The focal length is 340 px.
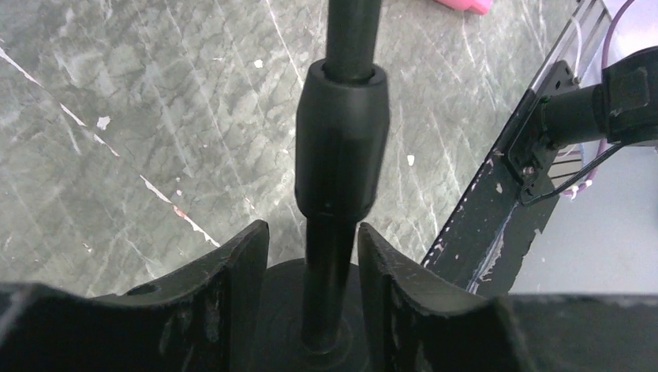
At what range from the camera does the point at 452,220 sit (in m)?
0.341

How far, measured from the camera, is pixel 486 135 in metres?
0.379

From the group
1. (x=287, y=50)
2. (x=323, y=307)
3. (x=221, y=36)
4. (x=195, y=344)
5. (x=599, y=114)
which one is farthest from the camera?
(x=599, y=114)

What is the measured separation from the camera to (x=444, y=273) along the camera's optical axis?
329mm

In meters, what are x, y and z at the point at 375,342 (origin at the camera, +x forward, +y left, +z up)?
(0.097, -0.013, -0.045)

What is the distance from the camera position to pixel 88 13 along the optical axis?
0.672 feet

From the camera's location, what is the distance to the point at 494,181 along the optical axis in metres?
0.377

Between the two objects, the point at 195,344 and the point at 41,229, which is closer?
the point at 195,344

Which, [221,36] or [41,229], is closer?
[41,229]

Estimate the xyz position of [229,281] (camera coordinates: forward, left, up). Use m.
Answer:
(0.091, 0.027, -0.026)

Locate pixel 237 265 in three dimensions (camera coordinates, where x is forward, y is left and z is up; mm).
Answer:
(99, 27, -23)

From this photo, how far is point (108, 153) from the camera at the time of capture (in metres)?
0.204

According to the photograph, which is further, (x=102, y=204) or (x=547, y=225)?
(x=547, y=225)

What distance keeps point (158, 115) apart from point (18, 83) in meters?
0.071

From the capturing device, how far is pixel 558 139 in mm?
405

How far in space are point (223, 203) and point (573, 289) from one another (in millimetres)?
453

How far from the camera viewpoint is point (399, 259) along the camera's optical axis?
0.100 meters

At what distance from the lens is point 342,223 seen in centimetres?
9.7

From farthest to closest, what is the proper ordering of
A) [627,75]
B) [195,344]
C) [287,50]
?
1. [627,75]
2. [287,50]
3. [195,344]

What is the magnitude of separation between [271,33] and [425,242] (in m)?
0.226

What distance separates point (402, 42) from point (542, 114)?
0.211 m

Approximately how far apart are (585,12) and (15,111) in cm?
69.3

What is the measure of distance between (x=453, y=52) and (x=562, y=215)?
0.256m
